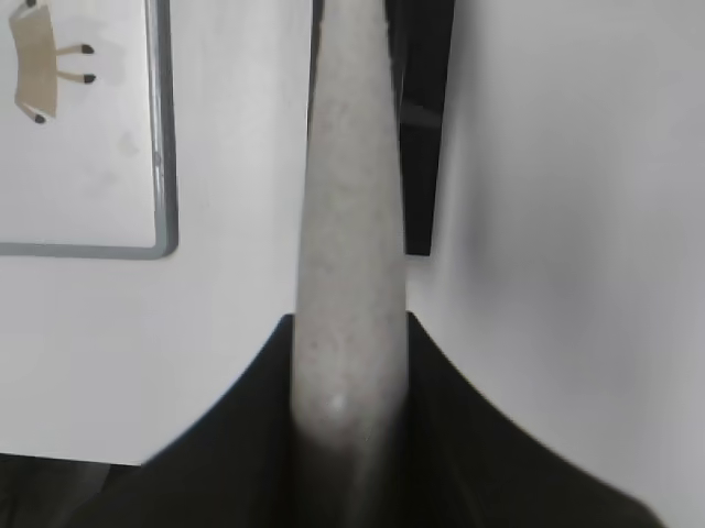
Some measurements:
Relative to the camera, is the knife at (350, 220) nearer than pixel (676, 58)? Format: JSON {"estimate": true}
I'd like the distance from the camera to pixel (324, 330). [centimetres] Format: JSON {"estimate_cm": 8.8}
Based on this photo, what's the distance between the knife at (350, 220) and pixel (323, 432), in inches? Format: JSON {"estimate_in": 1.4}
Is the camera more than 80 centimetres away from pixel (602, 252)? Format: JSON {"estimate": false}
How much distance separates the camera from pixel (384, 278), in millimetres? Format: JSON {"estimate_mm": 92}
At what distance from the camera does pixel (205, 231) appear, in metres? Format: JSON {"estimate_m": 0.328}
